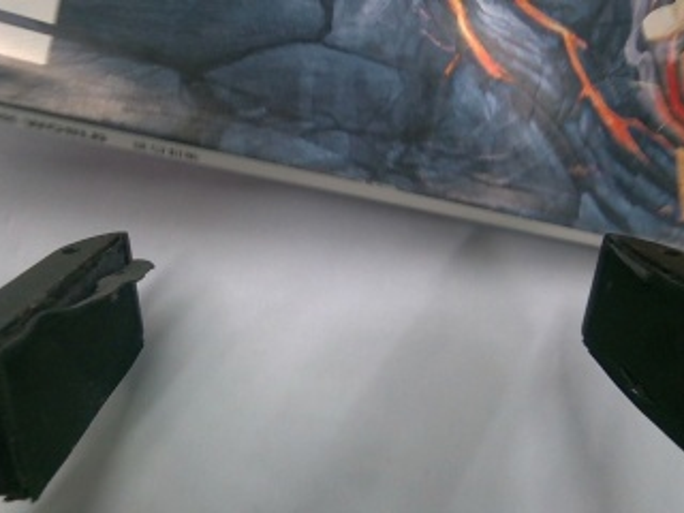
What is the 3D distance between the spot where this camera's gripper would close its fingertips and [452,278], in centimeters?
1.9

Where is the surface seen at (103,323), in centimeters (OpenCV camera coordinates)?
(-3.8, 1.1, 7.3)

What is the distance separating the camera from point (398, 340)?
4.11 inches

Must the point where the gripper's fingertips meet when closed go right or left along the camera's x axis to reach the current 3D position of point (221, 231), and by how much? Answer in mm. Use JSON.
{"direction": "left", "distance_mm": 36}

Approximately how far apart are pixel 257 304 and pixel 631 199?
0.09 metres

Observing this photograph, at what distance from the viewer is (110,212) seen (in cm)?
10.5

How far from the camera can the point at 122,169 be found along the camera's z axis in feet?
0.36

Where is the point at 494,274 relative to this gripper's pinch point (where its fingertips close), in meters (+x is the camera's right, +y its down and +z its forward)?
(0.030, 0.002, 0.002)

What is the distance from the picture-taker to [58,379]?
64 mm

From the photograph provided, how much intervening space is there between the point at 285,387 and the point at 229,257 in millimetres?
32

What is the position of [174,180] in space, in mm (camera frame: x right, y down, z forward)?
(-41, -18, 112)

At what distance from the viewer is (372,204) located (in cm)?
11.3

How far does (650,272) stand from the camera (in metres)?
0.07

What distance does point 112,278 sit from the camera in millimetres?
78

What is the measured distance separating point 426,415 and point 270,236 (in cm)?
5.3

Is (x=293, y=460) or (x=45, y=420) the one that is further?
(x=293, y=460)

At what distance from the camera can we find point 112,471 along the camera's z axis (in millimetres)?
85

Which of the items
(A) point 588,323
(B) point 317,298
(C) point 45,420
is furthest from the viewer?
(B) point 317,298

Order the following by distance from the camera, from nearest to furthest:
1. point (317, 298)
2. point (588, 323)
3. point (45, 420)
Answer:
point (45, 420)
point (588, 323)
point (317, 298)

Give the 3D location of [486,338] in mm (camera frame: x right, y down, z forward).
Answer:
(33, 19, 108)

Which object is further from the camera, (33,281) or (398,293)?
(398,293)

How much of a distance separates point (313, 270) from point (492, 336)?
0.146 ft

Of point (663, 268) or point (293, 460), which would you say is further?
point (293, 460)

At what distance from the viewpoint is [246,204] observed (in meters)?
0.11

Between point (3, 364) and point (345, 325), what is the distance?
2.54 inches

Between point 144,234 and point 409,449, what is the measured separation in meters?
0.07

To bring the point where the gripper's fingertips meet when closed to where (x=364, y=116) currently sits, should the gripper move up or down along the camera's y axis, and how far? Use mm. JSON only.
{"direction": "up", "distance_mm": 30}
